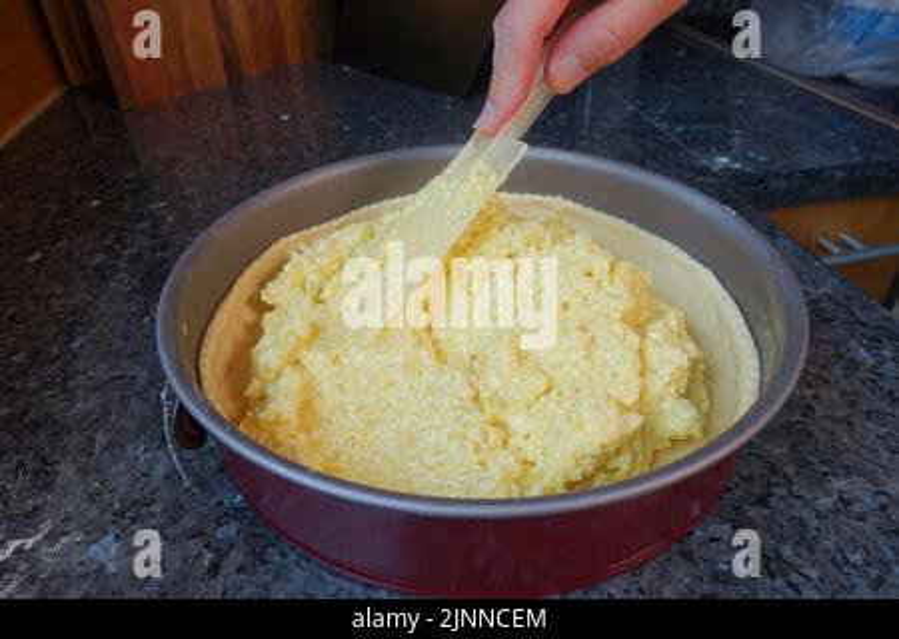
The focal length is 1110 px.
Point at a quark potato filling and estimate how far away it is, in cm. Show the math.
Pixel: (476, 374)
Opposite edges: (252, 370), (704, 378)
Size in the image = sqrt((704 - 252)^2 + (378 - 370)^2) = 452 px
Real size ≈ 18.4 cm
Distance from the camera = focal length * real size / size in the image = 1110 * 18.4 / 452 = 45.2 cm
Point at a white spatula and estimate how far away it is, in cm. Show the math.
Pixel: (464, 190)
Opposite edges: (388, 324), (542, 64)
Size in the image = sqrt((542 - 388)^2 + (324 - 64)^2) = 302 px
Real size ≈ 13.1 cm
Distance from the camera = focal length * real size / size in the image = 1110 * 13.1 / 302 = 48.1 cm
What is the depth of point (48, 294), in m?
0.574
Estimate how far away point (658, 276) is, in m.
0.529
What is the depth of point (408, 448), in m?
0.437
